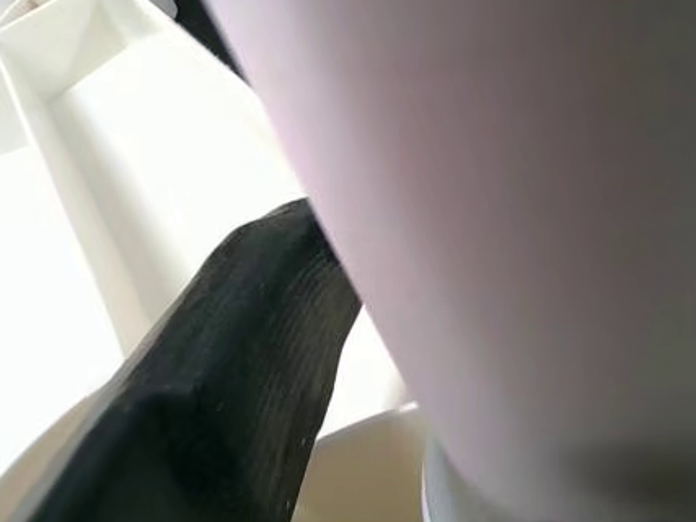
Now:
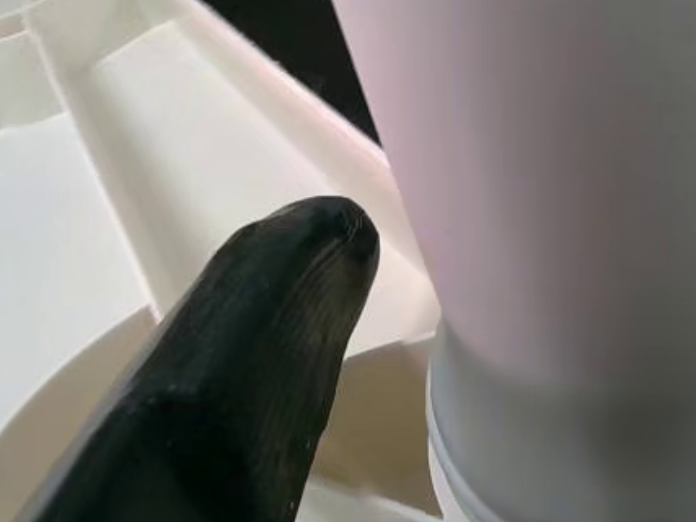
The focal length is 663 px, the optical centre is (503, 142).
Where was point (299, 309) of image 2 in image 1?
on the gripper
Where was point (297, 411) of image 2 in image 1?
on the gripper
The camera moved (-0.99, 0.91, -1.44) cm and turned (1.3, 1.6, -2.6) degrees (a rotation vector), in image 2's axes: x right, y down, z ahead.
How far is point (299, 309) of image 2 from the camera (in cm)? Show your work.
In image 1: it moves with the camera, so can't triangulate
Depth by eye ≈ 7.1 cm
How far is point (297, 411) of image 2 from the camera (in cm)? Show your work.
In image 1: it moves with the camera, so can't triangulate
Depth by eye ≈ 6.9 cm
